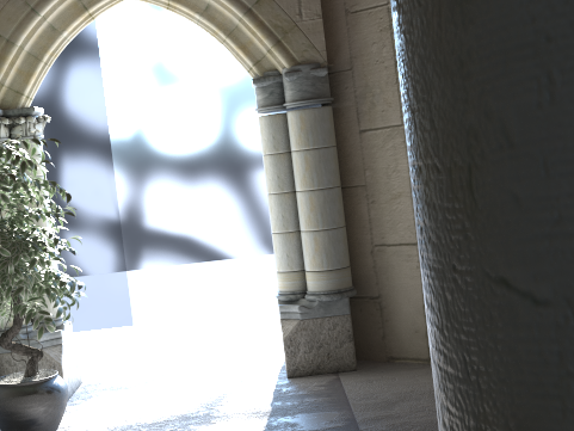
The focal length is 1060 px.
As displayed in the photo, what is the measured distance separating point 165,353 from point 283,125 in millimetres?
2098

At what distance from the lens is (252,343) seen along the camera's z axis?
7.45 metres

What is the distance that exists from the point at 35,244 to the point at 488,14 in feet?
14.9

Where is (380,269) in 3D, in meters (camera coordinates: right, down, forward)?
(0.54, 0.31, 6.22)

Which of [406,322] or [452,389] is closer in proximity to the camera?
[452,389]

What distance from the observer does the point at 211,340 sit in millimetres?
7750

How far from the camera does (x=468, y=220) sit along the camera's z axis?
1.50 ft

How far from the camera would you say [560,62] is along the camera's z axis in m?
0.41

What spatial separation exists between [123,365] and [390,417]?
2.66m

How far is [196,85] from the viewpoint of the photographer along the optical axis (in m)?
7.87

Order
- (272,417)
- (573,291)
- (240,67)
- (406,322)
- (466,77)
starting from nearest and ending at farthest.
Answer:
1. (573,291)
2. (466,77)
3. (272,417)
4. (406,322)
5. (240,67)

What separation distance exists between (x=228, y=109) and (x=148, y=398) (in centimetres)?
270

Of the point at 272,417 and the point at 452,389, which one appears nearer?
the point at 452,389

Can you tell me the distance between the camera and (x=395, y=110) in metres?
6.02

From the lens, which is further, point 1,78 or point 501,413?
point 1,78

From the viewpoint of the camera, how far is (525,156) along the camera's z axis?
427mm

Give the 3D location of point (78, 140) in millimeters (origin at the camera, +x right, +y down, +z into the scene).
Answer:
(-1571, -566, 7856)

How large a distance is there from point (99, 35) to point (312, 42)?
2.40 metres

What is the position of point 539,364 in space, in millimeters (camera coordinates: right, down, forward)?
(101, 60, 434)

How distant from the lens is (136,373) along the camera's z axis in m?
6.76

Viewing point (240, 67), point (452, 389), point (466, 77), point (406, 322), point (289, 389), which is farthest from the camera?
point (240, 67)

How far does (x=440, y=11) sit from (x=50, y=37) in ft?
19.5

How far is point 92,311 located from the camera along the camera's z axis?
12155 mm
